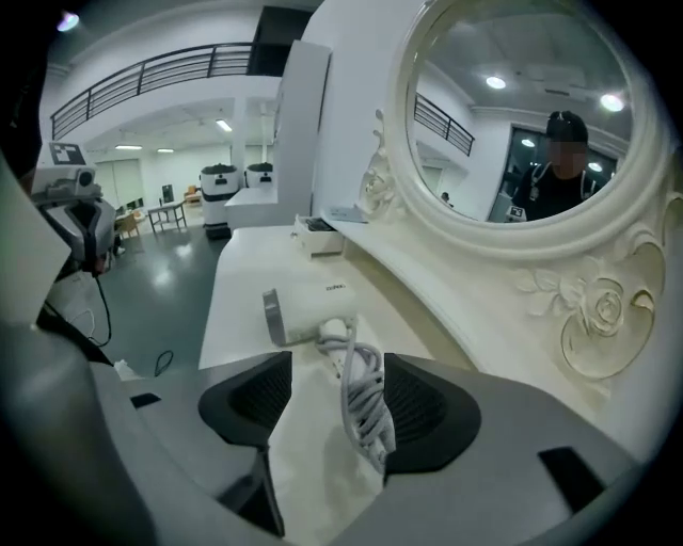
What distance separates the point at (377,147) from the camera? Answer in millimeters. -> 408 millimeters
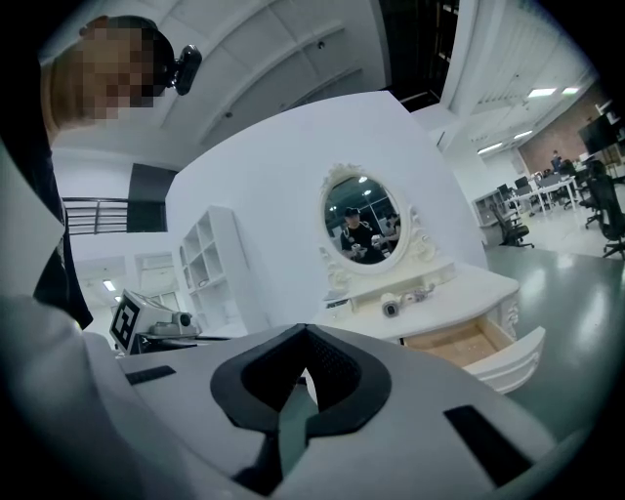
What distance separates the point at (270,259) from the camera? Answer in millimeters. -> 1177 millimeters
